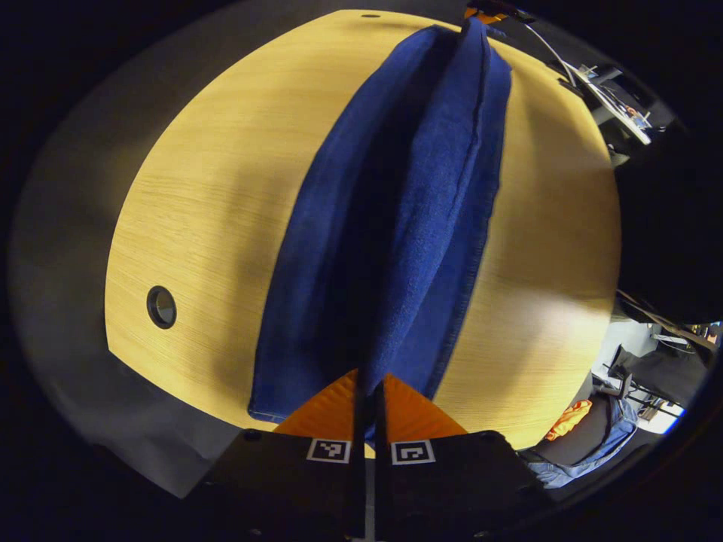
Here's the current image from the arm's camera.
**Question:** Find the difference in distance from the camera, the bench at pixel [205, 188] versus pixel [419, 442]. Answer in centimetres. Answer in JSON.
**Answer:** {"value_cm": 9.6}

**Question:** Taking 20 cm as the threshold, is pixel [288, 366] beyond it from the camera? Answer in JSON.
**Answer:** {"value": false}

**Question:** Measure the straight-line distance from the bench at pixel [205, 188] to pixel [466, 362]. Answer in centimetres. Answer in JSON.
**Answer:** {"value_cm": 26.1}

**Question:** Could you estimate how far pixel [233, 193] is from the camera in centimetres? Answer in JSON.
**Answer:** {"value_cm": 15.7}

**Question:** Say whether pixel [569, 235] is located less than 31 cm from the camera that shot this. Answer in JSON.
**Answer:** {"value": true}

